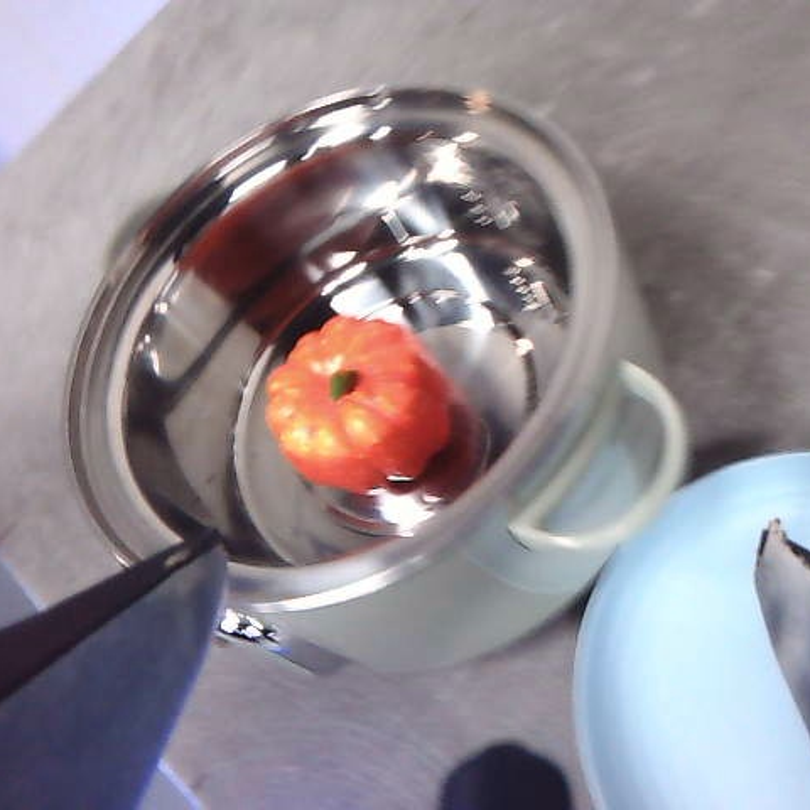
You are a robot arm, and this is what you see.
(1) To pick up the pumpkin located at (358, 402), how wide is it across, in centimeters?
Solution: Approximately 7.3 centimeters.
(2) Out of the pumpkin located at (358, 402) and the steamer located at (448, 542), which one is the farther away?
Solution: The pumpkin.
